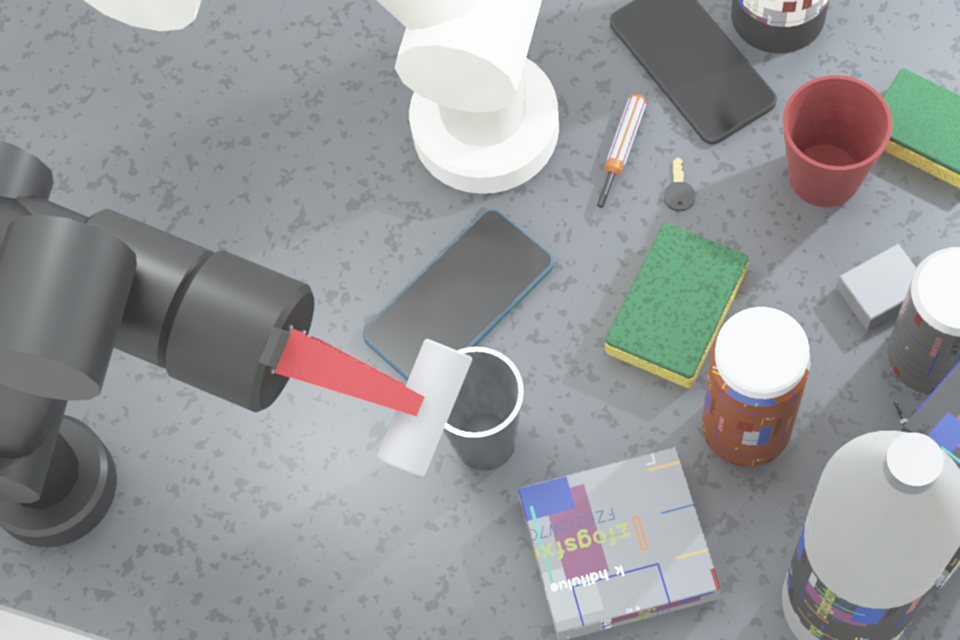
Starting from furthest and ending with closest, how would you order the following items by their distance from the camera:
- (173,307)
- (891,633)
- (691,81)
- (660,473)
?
1. (691,81)
2. (660,473)
3. (891,633)
4. (173,307)

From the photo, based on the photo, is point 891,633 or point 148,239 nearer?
point 148,239

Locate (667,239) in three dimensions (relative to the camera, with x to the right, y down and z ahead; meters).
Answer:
(0.141, -0.060, 1.340)

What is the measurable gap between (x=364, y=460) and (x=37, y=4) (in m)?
0.497

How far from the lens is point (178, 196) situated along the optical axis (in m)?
1.411

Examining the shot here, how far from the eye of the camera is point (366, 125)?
1.425 metres

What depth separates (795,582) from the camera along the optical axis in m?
1.173

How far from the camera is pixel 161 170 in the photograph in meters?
1.421

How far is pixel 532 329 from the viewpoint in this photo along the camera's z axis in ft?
4.417

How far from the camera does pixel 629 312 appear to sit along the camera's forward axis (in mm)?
1319

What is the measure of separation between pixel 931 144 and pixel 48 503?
27.87 inches

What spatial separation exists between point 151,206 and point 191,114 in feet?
0.283

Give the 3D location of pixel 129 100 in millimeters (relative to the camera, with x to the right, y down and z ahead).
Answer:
(-285, -178, 1449)

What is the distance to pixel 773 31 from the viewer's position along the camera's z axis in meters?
1.397

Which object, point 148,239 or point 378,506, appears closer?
point 148,239

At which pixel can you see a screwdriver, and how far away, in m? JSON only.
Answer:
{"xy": [622, 142], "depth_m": 1.388}

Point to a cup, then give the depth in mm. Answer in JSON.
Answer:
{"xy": [833, 137], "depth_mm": 1377}

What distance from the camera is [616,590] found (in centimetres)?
123.4

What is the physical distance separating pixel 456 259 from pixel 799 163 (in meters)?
0.267
